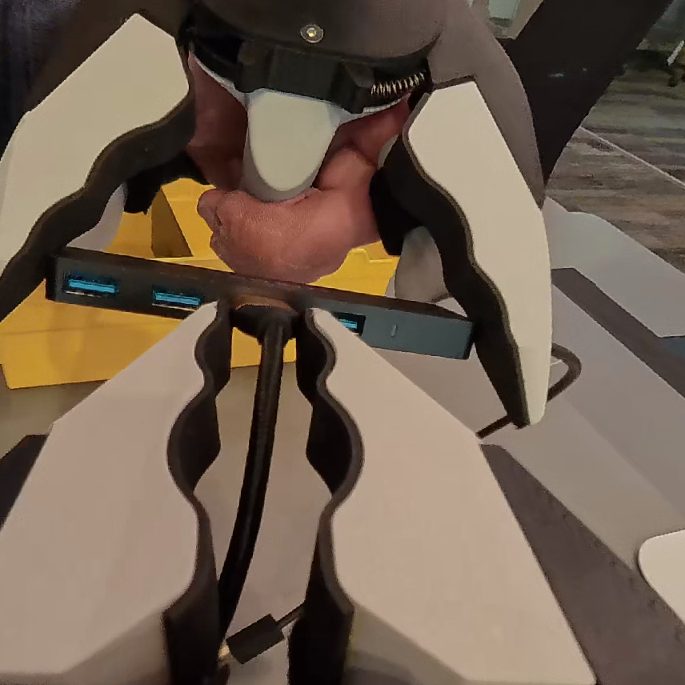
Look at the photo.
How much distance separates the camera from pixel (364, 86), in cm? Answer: ~17.5 centimetres
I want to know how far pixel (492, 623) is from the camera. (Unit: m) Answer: ~0.070 metres
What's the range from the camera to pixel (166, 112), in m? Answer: ~0.160 metres
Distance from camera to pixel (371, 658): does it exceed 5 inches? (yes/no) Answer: No
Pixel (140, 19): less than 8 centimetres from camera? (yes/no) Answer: No
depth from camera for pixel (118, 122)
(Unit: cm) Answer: ~15.6 centimetres
